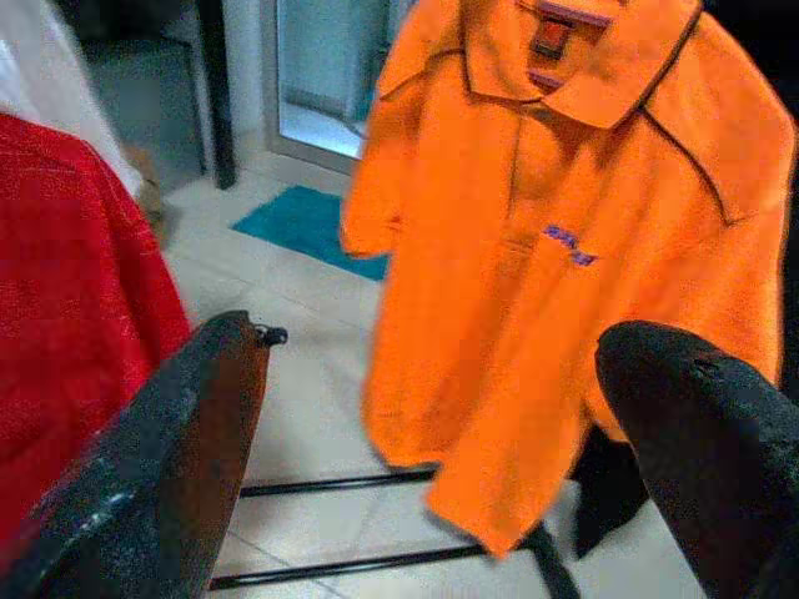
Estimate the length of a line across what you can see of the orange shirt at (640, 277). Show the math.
True size: about 36.9 cm
Endpoints: (388, 277), (779, 277)
Size in pixels = 779 - 388 = 391 px
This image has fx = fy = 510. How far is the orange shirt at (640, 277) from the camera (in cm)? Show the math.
Distance from the camera = focal length * true size / size in pixels = 510 * 36.9 / 391 = 48.1 cm
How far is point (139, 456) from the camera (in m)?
0.061
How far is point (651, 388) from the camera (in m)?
0.085
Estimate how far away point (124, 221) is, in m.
0.383
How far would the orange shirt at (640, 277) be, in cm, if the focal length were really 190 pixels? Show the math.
Distance from the camera = focal length * true size / size in pixels = 190 * 36.9 / 391 = 17.9 cm
